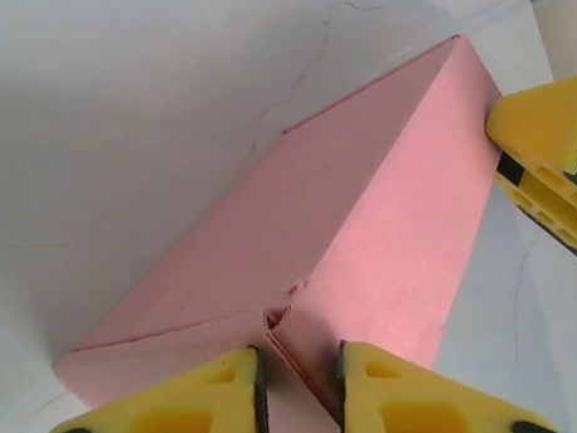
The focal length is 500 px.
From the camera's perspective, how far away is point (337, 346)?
0.102 meters

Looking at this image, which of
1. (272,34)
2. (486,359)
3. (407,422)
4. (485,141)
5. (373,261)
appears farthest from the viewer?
(486,359)

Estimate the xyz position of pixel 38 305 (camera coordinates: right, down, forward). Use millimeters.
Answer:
(-77, 27, 155)

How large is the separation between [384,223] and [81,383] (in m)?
0.101

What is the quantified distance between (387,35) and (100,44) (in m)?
0.232

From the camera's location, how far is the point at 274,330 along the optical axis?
9.5 cm

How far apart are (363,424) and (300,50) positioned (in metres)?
0.248

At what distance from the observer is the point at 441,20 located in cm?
43.8

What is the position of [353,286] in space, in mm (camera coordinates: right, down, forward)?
(14, 15, 110)

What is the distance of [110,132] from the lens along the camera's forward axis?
18.6cm

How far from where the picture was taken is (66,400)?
0.154m

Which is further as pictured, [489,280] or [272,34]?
[489,280]

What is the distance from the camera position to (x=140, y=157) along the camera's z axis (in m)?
0.192

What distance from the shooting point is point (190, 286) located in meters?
0.142

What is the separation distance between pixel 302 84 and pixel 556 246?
35.1 cm

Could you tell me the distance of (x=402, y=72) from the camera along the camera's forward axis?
20.0cm

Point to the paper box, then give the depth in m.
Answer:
[372, 208], 0.123 m

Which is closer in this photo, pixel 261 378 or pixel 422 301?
pixel 261 378
